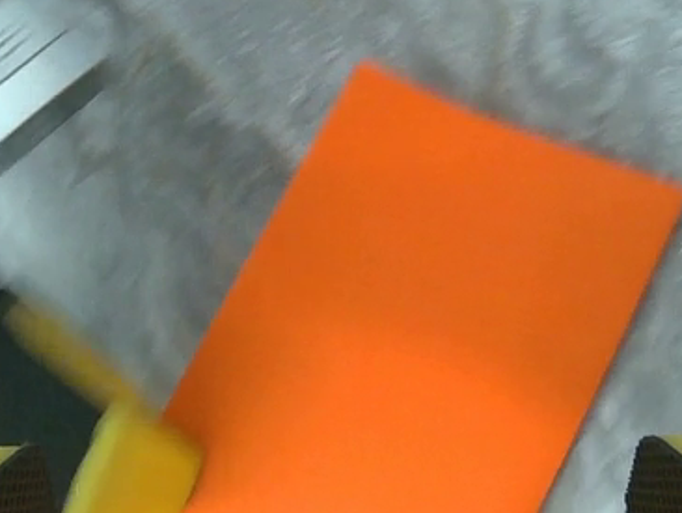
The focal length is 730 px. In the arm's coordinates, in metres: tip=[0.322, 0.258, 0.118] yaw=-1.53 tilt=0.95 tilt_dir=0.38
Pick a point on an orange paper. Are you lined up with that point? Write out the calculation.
Orange paper: at (386, 394)
Where the gripper would land if it went straight down: (512, 499)
Gap right in the image: about -0.027 m
Gap up in the image: about 0.026 m
Image right, in the arm's axes = (cos(yaw), sin(yaw)) = (cos(-1.53), sin(-1.53)) = (0.041, -0.999)
Image up, in the arm's axes = (-sin(yaw), cos(yaw)) = (0.999, 0.041)
Move = gap right * image right + gap up * image up = -0.027 * (0.041, -0.999) + 0.026 * (0.999, 0.041) = (0.025, 0.028) m
New position = tip + move = (0.322, 0.258) + (0.025, 0.028) = (0.347, 0.286) m
Distance to move = sqrt(0.025^2 + 0.028^2) = 0.038 m
Lined up (within 0.02 m)? 0.038 >= 0.02, so no
